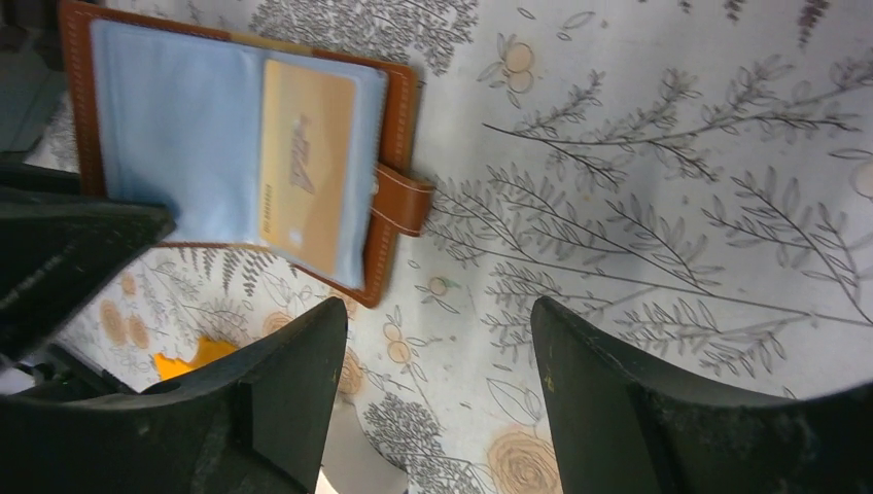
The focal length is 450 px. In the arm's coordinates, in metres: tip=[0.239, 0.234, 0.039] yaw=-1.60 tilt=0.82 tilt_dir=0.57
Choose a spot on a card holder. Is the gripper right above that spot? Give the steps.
Card holder: pixel (402, 200)
Going straight down, the gripper lands at: (484, 281)
Gap right in the picture ≈ -0.031 m
Gap up in the picture ≈ 0.032 m
Picture right, in the arm's axes = (cos(yaw), sin(yaw)) = (cos(-1.60), sin(-1.60)) = (-0.029, -1.000)
Picture up, in the arm's axes = (-sin(yaw), cos(yaw)) = (1.000, -0.029)
Move = gap right × picture right + gap up × picture up = -0.031 × (-0.029, -1.000) + 0.032 × (1.000, -0.029) = (0.033, 0.030) m
Goal = tip + move = (0.239, 0.234) + (0.033, 0.030) = (0.272, 0.264) m
Length of the move = √(0.033² + 0.030²) = 0.045 m
Lined up (within 0.02 m)? 0.045 ≥ 0.02, so no
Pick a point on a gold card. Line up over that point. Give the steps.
Gold card: pixel (307, 95)
Going straight down, the gripper lands at: (484, 281)
Gap right in the picture ≈ -0.073 m
Gap up in the picture ≈ 0.074 m
Picture right, in the arm's axes = (cos(yaw), sin(yaw)) = (cos(-1.60), sin(-1.60)) = (-0.029, -1.000)
Picture up, in the arm's axes = (-sin(yaw), cos(yaw)) = (1.000, -0.029)
Move = gap right × picture right + gap up × picture up = -0.073 × (-0.029, -1.000) + 0.074 × (1.000, -0.029) = (0.076, 0.071) m
Goal = tip + move = (0.239, 0.234) + (0.076, 0.071) = (0.315, 0.305) m
Length of the move = √(0.076² + 0.071²) = 0.104 m
Already lined up (within 0.02 m)? 0.104 ≥ 0.02, so no
